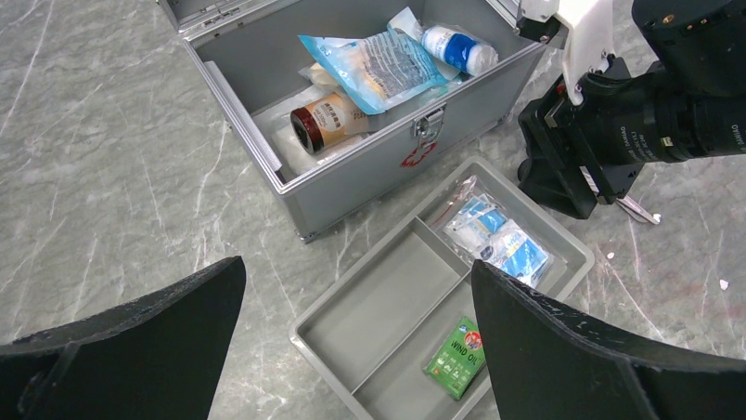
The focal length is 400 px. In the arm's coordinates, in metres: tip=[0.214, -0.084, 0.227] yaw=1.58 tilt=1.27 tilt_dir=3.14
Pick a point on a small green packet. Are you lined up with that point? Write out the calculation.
Small green packet: pixel (456, 361)
Where the gripper would land, going straight down: (357, 333)
Error right in the image ≈ 0.082 m
Error up in the image ≈ -0.024 m
Image right, in the arm's axes = (cos(yaw), sin(yaw)) = (cos(1.58), sin(1.58)) = (-0.009, 1.000)
Image up, in the arm's axes = (-sin(yaw), cos(yaw)) = (-1.000, -0.009)
Move = error right * image right + error up * image up = 0.082 * (-0.009, 1.000) + (-0.024) * (-1.000, -0.009) = (0.023, 0.082) m
Target = tip + move = (0.214, -0.084) + (0.023, 0.082) = (0.237, -0.002) m
Length of the move = sqrt(0.023^2 + 0.082^2) = 0.085 m
Lined up (within 0.02 m)? 0.085 >= 0.02, so no
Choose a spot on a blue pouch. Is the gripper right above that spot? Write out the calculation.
Blue pouch: pixel (383, 69)
Where the gripper would land, going straight down: (357, 333)
Error right in the image ≈ 0.018 m
Error up in the image ≈ 0.235 m
Image right, in the arm's axes = (cos(yaw), sin(yaw)) = (cos(1.58), sin(1.58)) = (-0.009, 1.000)
Image up, in the arm's axes = (-sin(yaw), cos(yaw)) = (-1.000, -0.009)
Move = error right * image right + error up * image up = 0.018 * (-0.009, 1.000) + 0.235 * (-1.000, -0.009) = (-0.235, 0.016) m
Target = tip + move = (0.214, -0.084) + (-0.235, 0.016) = (-0.021, -0.068) m
Length of the move = sqrt((-0.235)^2 + 0.016^2) = 0.236 m
Lined up (within 0.02 m)? 0.236 >= 0.02, so no
